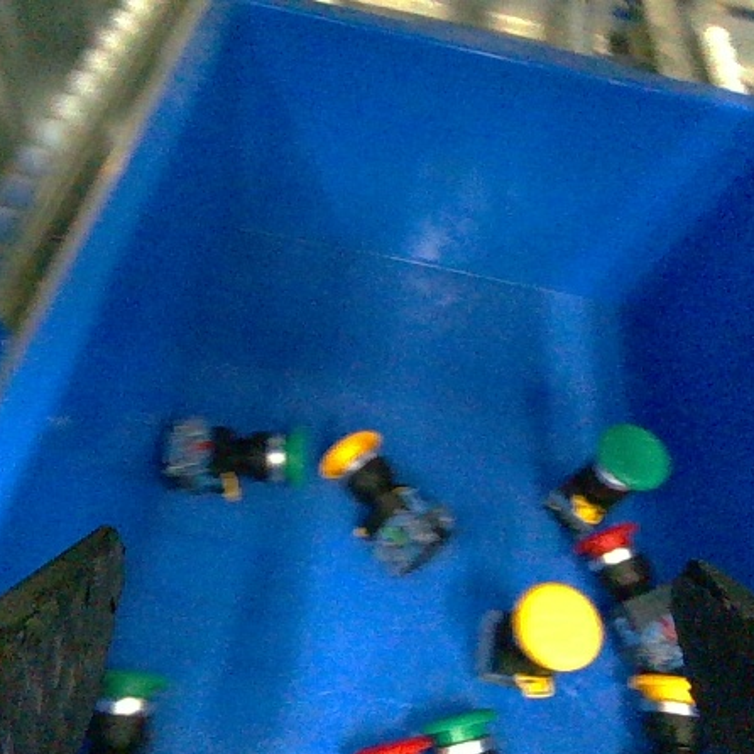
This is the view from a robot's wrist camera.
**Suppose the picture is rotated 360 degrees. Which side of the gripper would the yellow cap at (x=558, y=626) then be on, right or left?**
right

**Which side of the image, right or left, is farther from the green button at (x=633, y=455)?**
left

